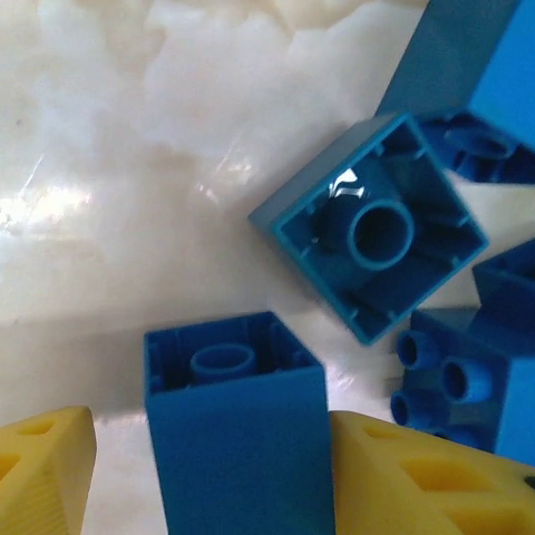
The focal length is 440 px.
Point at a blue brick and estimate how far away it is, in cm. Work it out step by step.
Position in the image: (236, 390)
Endpoints: (152, 438), (327, 420)
Span in pixels = sqrt((327 - 152)^2 + (438 - 420)^2) = 176 px
Real span: about 3.1 cm
Distance = focal length * real span / span in pixels = 440 * 3.1 / 176 = 7.8 cm
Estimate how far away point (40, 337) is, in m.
0.100
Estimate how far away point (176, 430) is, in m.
0.075
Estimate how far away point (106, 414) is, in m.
0.106
